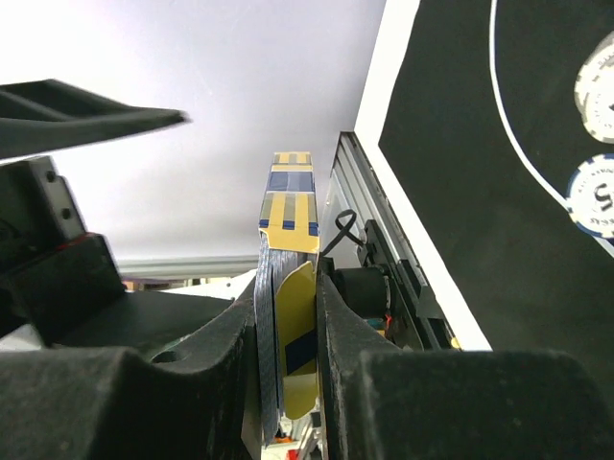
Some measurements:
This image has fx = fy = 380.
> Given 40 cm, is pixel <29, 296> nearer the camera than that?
yes
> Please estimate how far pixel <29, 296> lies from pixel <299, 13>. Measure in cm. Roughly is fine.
46
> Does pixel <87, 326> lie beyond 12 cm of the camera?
yes
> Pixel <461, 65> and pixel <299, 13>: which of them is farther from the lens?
pixel <299, 13>
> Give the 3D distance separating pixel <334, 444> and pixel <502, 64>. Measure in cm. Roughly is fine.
29
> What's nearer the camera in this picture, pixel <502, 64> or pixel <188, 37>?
pixel <502, 64>
